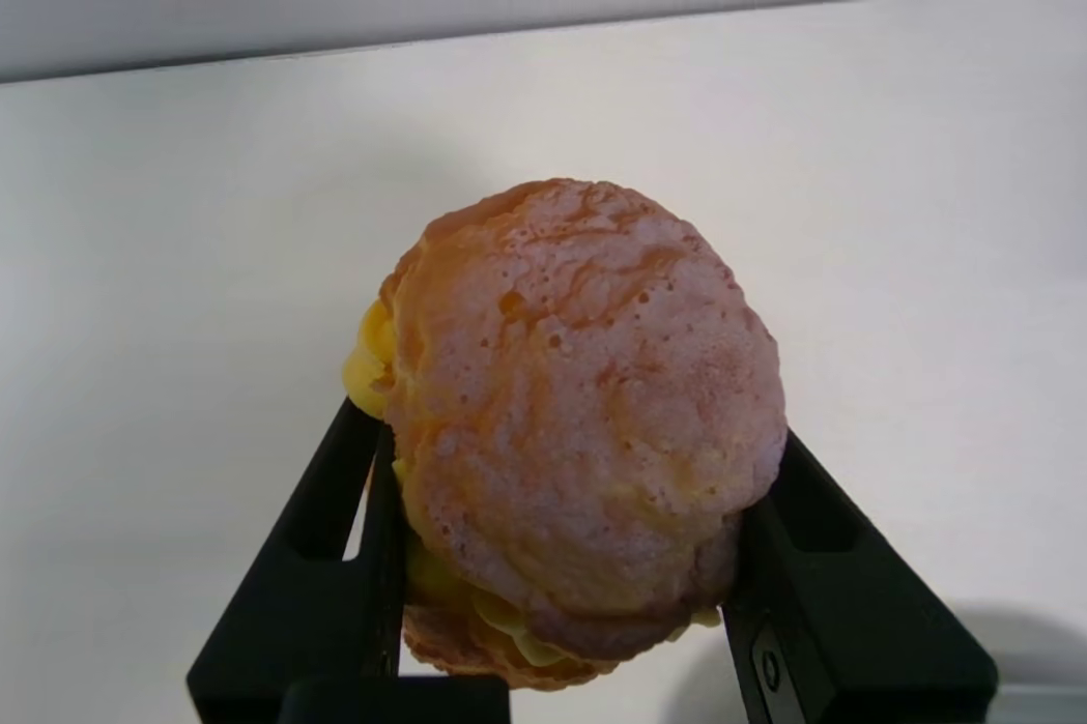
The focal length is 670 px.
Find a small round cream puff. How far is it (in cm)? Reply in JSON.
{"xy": [574, 414], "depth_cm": 8.7}
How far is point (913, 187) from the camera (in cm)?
19.3
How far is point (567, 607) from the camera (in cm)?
8.9
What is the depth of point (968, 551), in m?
0.19
